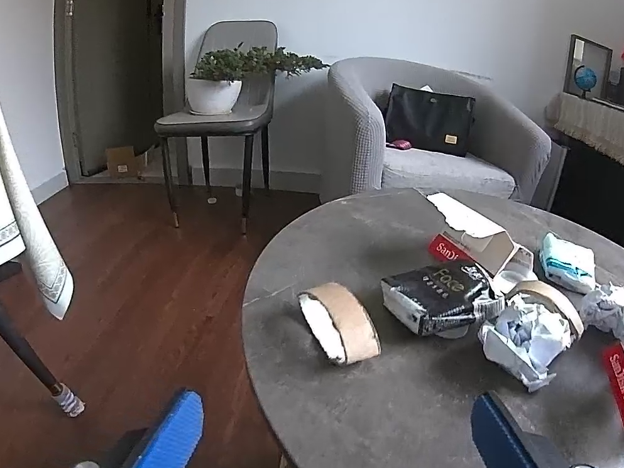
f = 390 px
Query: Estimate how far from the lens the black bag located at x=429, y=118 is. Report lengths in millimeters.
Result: Close to 1258 mm.
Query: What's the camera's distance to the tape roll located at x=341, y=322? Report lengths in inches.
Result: Roughly 8.1 in from the viewpoint.
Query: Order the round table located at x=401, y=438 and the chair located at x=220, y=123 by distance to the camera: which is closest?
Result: Looks like the round table.
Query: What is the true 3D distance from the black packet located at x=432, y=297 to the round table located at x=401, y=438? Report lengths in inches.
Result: Just about 3.7 in.
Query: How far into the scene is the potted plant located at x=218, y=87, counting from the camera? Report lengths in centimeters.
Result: 123.4 cm, roughly.
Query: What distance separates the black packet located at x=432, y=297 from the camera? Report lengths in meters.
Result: Depth: 0.238 m.
